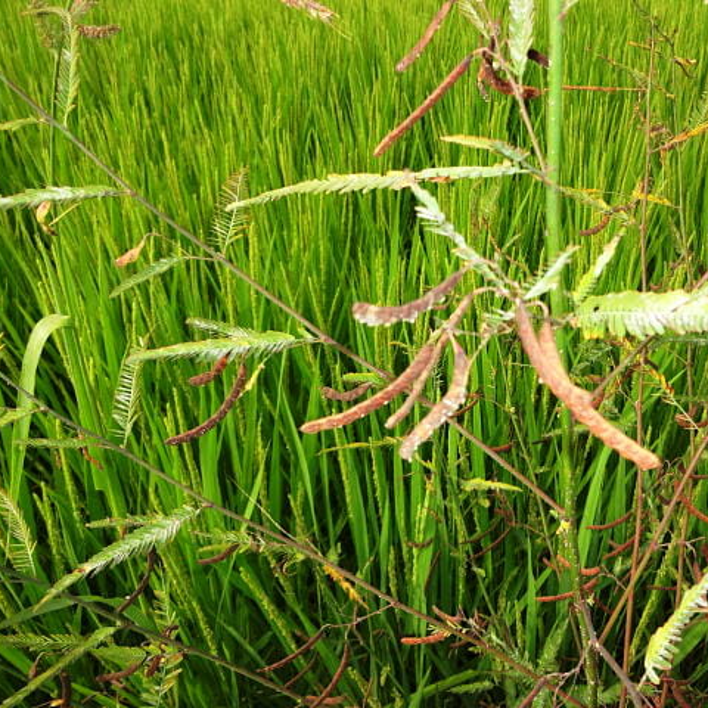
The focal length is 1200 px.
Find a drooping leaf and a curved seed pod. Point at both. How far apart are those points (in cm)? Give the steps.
Drooping leaf: pixel (692, 317), depth ≈ 24.4 cm
Curved seed pod: pixel (573, 393), depth ≈ 23.9 cm
Offset across the image ≈ 2.9 cm
Depth offset = 24.4 - 23.9 = 0.5 cm
Distance = sqrt(offset across the image^2 + depth offset^2) = sqrt(2.9^2 + 0.5^2) = 2.9 cm
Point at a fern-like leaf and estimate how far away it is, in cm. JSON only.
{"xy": [376, 183], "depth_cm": 30.0}
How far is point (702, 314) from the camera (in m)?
0.24
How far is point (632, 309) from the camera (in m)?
0.26
